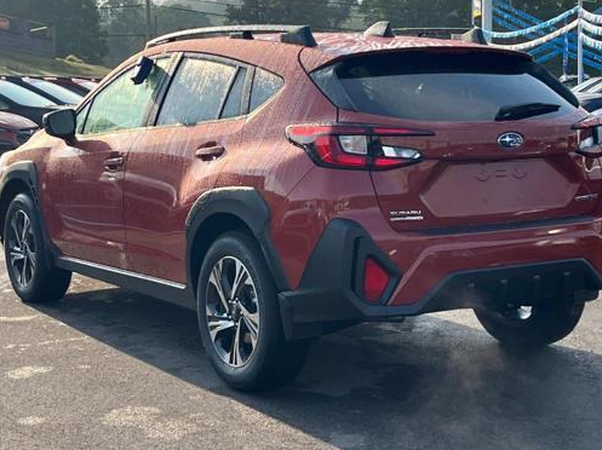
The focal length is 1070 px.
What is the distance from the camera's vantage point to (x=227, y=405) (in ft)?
16.7

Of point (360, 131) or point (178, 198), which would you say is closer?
point (360, 131)

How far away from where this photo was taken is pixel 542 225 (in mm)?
4816

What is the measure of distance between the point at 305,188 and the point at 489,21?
1960 cm

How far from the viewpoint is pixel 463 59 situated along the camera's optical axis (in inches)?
199

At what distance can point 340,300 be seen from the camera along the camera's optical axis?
15.1 ft

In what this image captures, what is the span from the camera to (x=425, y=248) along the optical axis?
4549 mm

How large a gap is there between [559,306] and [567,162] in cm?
113

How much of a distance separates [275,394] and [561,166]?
1756 millimetres

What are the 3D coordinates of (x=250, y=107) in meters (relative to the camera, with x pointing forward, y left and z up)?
(5.26, 0.25, 0.58)

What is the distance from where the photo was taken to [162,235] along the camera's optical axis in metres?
5.72

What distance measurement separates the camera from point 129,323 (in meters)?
6.83

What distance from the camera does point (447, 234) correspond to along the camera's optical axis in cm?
461

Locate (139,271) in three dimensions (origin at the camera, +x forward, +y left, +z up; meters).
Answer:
(6.05, 0.91, -0.26)

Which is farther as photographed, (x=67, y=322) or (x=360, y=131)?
(x=67, y=322)

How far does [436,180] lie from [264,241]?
0.84 m

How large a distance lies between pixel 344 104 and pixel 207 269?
1.17 m

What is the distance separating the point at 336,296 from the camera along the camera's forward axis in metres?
4.60

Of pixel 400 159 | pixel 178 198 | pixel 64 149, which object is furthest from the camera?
pixel 64 149

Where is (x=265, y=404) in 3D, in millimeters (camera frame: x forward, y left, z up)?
(5111, 167, -857)

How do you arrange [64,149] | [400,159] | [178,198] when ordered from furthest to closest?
1. [64,149]
2. [178,198]
3. [400,159]

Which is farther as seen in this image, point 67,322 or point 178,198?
point 67,322

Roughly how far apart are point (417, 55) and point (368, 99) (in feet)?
1.28
